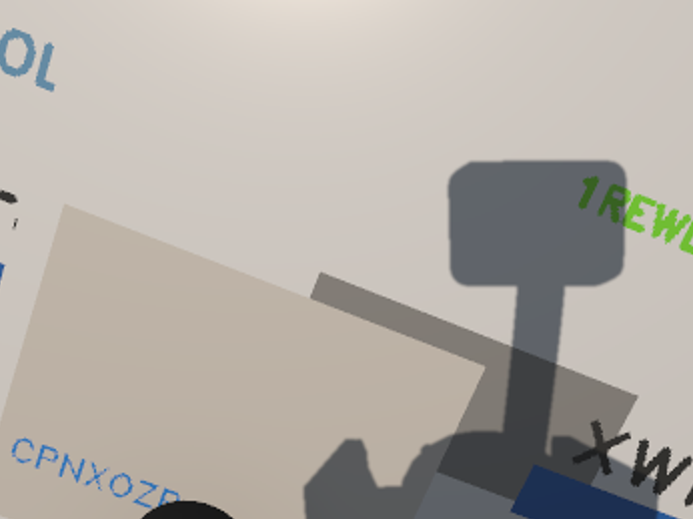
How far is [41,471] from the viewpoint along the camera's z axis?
332mm

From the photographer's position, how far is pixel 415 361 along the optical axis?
0.312m

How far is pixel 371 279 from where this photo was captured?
0.305 metres

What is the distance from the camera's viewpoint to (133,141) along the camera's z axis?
0.977 ft

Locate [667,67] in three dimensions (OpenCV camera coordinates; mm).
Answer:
(100, -60, 280)

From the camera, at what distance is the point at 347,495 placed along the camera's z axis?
0.327 meters

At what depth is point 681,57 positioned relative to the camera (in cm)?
27.9

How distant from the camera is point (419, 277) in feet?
0.996

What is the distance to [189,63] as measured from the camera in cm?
29.0

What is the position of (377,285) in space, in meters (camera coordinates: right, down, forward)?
(0.011, 0.009, 0.305)

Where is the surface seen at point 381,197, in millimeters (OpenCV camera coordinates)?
(12, -20, 297)

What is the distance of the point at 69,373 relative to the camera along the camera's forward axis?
1.053 feet
